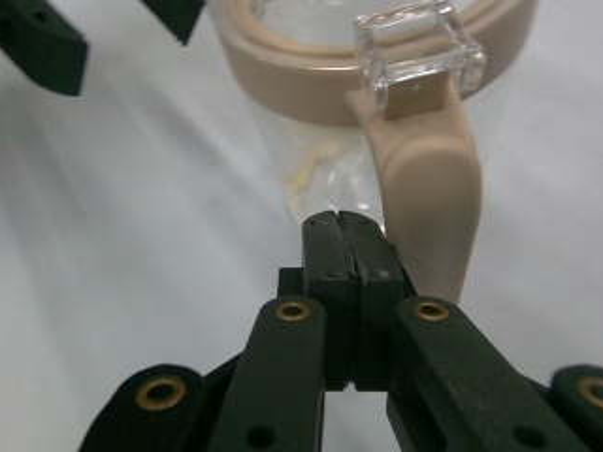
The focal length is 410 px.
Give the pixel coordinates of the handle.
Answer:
[434,200]

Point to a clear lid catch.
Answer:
(415, 42)

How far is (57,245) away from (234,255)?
9.3cm

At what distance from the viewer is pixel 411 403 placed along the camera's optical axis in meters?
0.067

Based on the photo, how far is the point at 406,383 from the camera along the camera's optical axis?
0.221ft

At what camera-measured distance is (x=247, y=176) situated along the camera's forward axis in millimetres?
194

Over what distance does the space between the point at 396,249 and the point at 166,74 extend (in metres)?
0.212

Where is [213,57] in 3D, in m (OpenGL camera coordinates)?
(-0.053, 0.102, -0.247)

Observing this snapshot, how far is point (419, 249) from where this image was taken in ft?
0.290

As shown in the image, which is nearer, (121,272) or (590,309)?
(590,309)

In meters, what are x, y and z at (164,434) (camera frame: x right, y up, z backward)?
(-0.016, -0.025, -0.048)

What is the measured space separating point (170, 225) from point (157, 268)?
2.2 cm

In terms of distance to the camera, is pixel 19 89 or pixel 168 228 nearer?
pixel 168 228

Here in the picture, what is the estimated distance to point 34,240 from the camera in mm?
203

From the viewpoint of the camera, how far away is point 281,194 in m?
0.184

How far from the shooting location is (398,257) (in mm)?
91

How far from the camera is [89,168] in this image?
0.220 meters

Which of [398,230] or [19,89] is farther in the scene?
[19,89]
